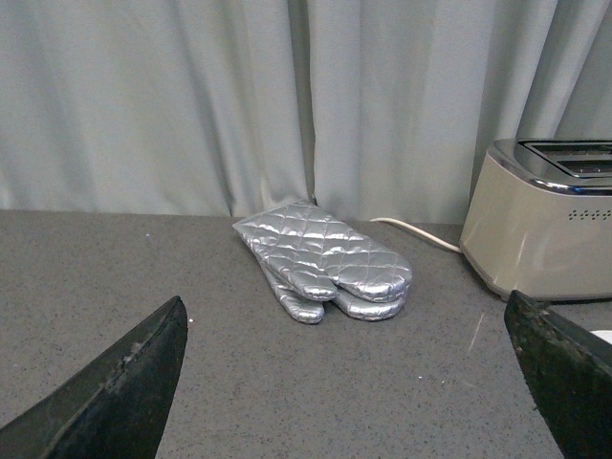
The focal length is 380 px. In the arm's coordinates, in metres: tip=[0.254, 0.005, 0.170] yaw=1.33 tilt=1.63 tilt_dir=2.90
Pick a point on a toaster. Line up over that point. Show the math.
Toaster: pixel (536, 236)
Spot straight below the gripper: below the image
Error right in the image ≈ 0.273 m
Error up in the image ≈ 0.319 m
Image right, in the arm's axes = (cos(yaw), sin(yaw)) = (cos(1.33), sin(1.33)) = (0.238, 0.971)
Image up, in the arm's axes = (-sin(yaw), cos(yaw)) = (-0.971, 0.238)
Move = error right × image right + error up × image up = 0.273 × (0.238, 0.971) + 0.319 × (-0.971, 0.238) = (-0.245, 0.341) m
Target = tip + move = (0.254, 0.005) + (-0.245, 0.341) = (0.009, 0.346) m
Distance to move = √((-0.245)² + 0.341²) = 0.420 m
Lined up already (within 0.02 m)? 0.420 ≥ 0.02, so no
